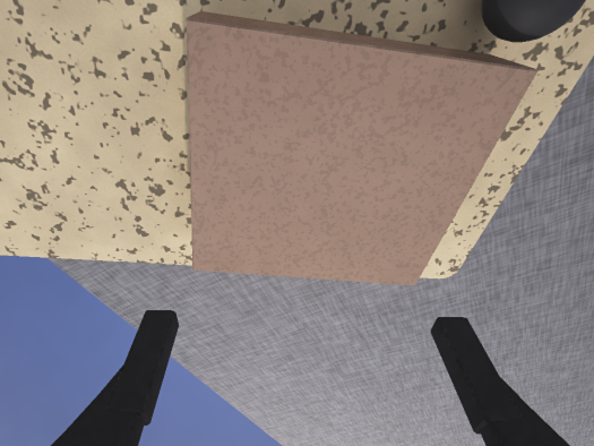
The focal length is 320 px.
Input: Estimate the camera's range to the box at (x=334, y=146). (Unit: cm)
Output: 16.6 centimetres.
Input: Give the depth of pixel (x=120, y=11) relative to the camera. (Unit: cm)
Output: 15.3 centimetres.
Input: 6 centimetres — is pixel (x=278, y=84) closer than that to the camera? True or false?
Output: False.
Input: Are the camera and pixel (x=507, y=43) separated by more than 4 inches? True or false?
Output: True.
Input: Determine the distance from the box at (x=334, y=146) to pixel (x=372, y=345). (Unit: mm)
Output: 263 millimetres.
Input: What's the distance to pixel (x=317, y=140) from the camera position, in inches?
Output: 6.4 inches.
